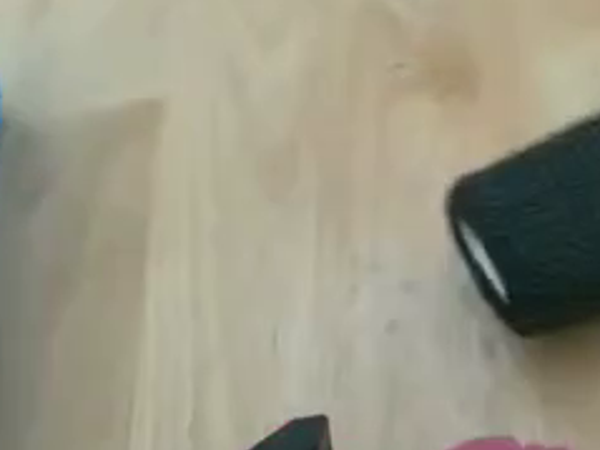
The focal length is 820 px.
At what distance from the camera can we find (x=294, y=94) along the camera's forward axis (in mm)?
245

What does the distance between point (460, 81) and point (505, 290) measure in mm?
90

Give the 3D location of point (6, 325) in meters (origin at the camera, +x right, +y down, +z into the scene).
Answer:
(-0.076, 0.027, 0.223)

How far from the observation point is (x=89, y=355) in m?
0.21

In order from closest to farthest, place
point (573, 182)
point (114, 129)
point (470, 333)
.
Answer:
1. point (573, 182)
2. point (470, 333)
3. point (114, 129)

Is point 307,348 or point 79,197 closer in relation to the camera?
point 307,348

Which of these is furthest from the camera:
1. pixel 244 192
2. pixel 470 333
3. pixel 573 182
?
pixel 244 192

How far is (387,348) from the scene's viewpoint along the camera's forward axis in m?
0.19

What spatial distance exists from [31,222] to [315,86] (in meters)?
0.09

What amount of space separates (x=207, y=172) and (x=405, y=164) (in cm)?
5.7

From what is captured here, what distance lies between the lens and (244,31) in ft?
0.88

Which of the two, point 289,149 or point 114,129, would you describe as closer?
point 289,149

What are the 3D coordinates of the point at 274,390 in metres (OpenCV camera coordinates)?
(-0.005, 0.038, 0.188)

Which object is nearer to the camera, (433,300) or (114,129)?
(433,300)

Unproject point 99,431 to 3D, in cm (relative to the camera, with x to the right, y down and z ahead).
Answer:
(-4.7, 4.9, 19.6)

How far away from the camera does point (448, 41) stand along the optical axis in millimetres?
241

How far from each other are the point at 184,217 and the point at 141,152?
3.1 centimetres

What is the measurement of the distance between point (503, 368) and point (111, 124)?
0.475 ft

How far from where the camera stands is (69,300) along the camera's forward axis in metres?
0.22

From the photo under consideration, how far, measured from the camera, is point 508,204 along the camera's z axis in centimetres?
16.3

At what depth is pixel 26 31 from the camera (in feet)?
0.98

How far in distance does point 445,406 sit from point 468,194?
0.152 ft

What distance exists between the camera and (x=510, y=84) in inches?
8.82
